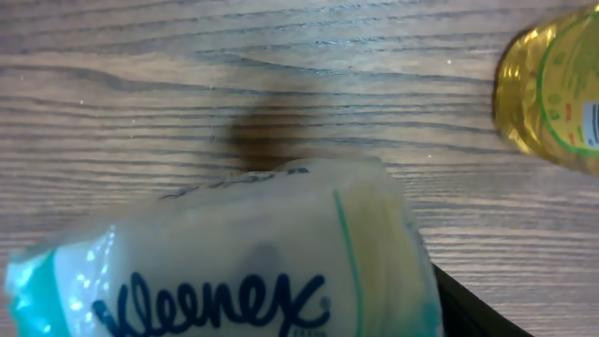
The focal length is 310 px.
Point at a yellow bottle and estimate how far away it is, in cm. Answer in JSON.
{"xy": [547, 71], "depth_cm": 11.3}
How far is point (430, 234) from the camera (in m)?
0.157
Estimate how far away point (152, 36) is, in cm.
13.0
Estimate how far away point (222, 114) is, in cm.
13.9
